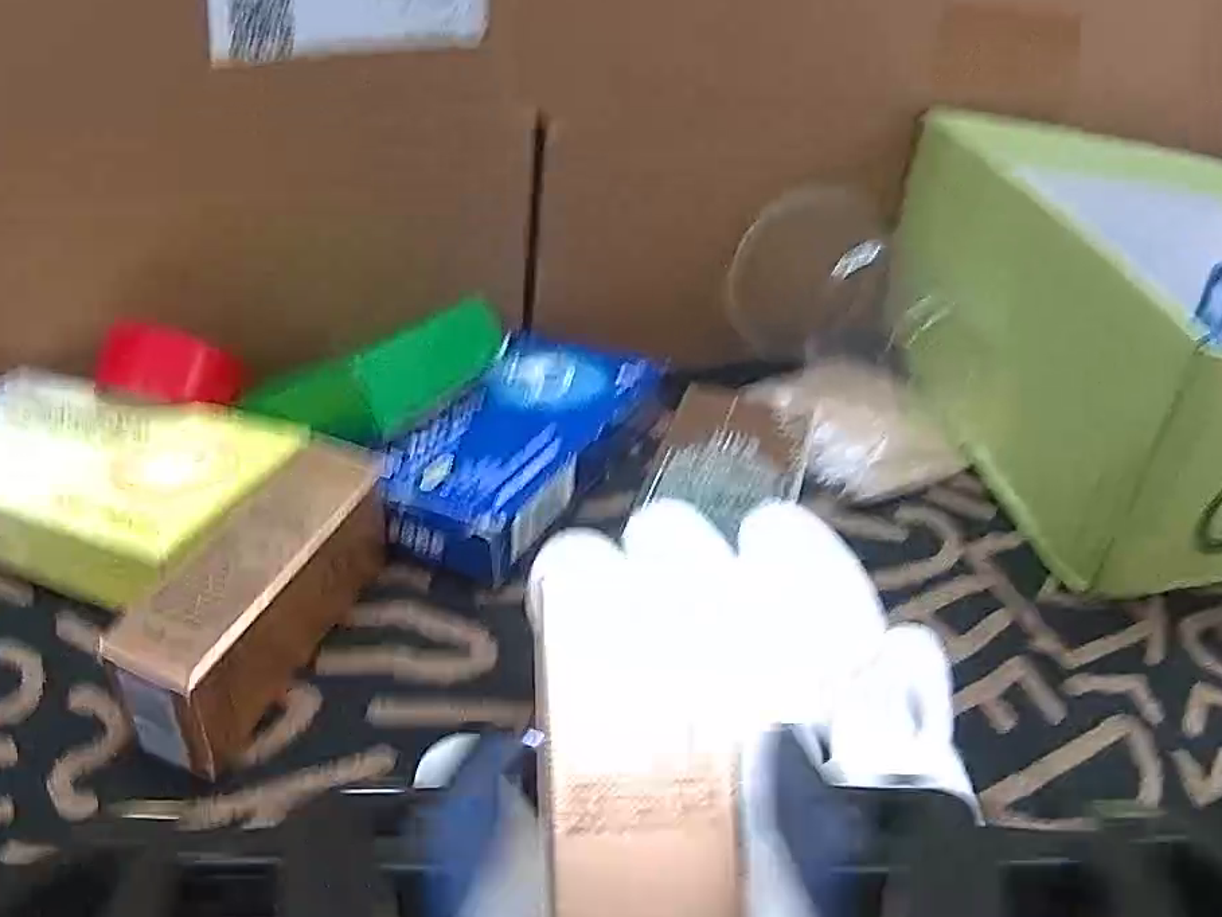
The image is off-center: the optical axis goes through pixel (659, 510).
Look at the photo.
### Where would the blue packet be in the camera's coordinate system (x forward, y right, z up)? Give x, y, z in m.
[0.273, -0.033, 0.020]

